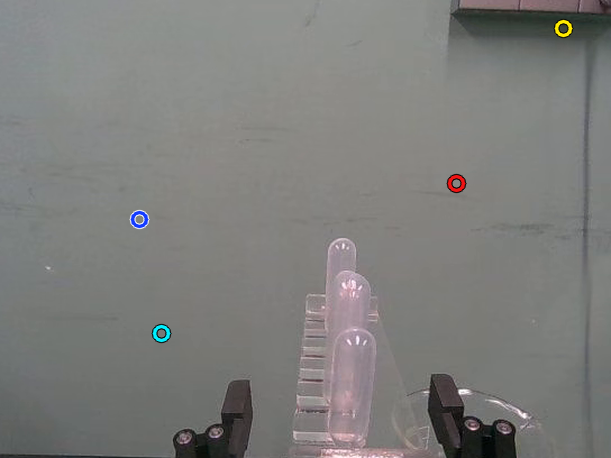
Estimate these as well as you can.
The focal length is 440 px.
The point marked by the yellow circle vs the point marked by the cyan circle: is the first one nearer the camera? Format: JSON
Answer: {"value": true}
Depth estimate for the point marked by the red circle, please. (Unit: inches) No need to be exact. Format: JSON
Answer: {"value_in": 26}
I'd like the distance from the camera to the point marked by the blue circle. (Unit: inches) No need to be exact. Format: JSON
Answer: {"value_in": 28}
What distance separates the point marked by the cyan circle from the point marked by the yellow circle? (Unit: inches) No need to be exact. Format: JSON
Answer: {"value_in": 31}
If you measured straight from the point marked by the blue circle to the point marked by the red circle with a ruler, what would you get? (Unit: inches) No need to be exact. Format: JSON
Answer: {"value_in": 20}
